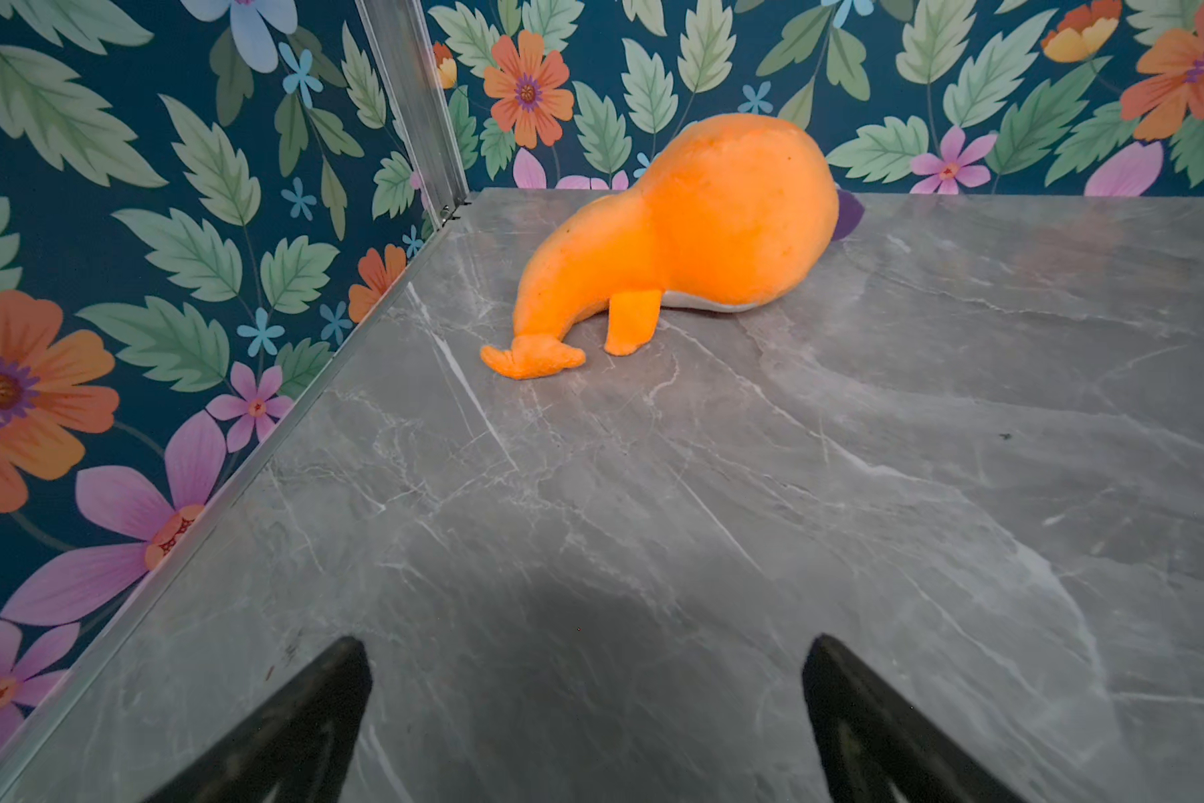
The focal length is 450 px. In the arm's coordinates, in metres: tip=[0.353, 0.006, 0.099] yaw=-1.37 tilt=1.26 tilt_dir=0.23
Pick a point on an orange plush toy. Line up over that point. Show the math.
Orange plush toy: pixel (719, 229)
Going straight down, the gripper lands at: (614, 749)
Offset right in the image ≈ 0.066 m
Offset up in the image ≈ 0.201 m
Image right, in the arm's axes = (cos(yaw), sin(yaw)) = (cos(-1.37), sin(-1.37)) = (0.199, -0.980)
Image up, in the arm's axes = (-sin(yaw), cos(yaw)) = (0.980, 0.199)
Move = offset right · image right + offset up · image up = 0.066 · (0.199, -0.980) + 0.201 · (0.980, 0.199) = (0.210, -0.025) m
Target = tip + move = (0.353, 0.006) + (0.210, -0.025) = (0.563, -0.019) m
Length of the move = √(0.210² + (-0.025)²) = 0.211 m
Already lined up (within 0.02 m)? 0.211 ≥ 0.02, so no
